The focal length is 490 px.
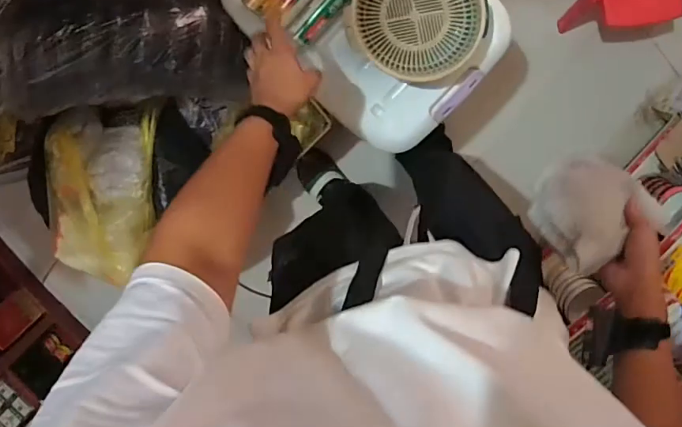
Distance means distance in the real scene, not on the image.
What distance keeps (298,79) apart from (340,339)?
343mm

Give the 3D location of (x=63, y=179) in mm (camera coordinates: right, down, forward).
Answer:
(-587, -42, 908)

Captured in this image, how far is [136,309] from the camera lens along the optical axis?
0.319 meters

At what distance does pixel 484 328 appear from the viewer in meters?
0.387

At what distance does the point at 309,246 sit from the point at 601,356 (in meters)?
0.405

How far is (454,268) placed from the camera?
528 millimetres

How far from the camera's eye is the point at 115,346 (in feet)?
0.937

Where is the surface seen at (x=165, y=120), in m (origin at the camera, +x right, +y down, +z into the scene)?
(-0.499, -0.244, 1.294)

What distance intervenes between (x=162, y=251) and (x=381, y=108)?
54.1 centimetres

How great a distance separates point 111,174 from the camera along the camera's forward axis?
90.4cm

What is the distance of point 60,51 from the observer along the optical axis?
686mm

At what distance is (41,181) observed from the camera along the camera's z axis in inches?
41.89

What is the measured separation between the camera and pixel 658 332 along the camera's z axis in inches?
17.96

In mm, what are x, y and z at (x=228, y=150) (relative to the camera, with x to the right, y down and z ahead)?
(-112, -60, 471)

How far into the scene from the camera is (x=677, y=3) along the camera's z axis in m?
0.893
